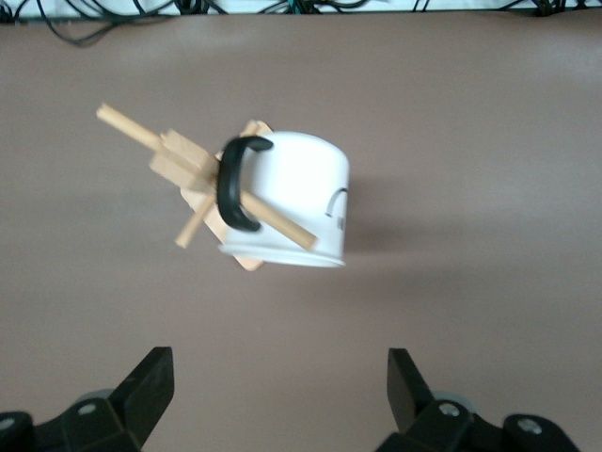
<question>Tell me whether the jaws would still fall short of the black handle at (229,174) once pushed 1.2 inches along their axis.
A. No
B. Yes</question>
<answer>B. Yes</answer>
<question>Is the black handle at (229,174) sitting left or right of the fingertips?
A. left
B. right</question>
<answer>A. left</answer>
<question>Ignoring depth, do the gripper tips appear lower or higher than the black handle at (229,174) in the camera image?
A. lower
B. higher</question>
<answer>A. lower</answer>
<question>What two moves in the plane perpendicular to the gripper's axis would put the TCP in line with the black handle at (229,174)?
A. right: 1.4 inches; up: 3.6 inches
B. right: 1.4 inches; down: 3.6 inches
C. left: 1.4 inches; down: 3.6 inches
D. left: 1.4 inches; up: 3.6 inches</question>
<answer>D. left: 1.4 inches; up: 3.6 inches</answer>
